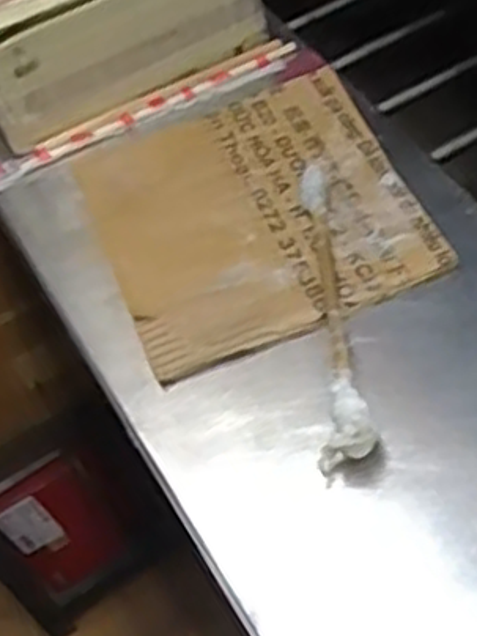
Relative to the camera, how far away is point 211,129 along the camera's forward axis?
24.58 inches

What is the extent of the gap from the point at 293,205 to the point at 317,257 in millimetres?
44

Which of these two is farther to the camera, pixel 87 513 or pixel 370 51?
pixel 87 513

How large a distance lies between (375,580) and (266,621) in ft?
0.166

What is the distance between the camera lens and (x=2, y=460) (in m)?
1.002

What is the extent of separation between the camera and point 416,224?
53.9 cm

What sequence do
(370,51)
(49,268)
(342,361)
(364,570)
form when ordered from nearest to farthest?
(364,570)
(342,361)
(49,268)
(370,51)

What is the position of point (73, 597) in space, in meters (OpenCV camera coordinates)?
(-0.210, 0.360, 1.260)

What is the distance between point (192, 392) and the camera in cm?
50.2

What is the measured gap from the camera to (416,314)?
0.508 m

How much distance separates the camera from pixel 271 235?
0.556 meters

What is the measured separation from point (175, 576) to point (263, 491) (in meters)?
0.844

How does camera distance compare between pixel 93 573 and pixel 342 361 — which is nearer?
pixel 342 361

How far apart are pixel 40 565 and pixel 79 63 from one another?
75.3 cm

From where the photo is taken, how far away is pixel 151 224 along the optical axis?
0.577 m

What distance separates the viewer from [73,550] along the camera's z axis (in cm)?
120.4

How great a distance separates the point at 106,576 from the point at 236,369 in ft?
2.709

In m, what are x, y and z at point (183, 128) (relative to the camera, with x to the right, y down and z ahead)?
(-0.035, -0.123, 0.632)

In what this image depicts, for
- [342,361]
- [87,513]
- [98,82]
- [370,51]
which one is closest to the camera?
[342,361]

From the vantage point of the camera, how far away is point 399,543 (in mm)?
426

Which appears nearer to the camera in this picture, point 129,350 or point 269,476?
point 269,476

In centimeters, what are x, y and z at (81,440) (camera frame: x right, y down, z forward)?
(-16.9, 13.3, 106.6)

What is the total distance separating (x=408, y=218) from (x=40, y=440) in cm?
59.3
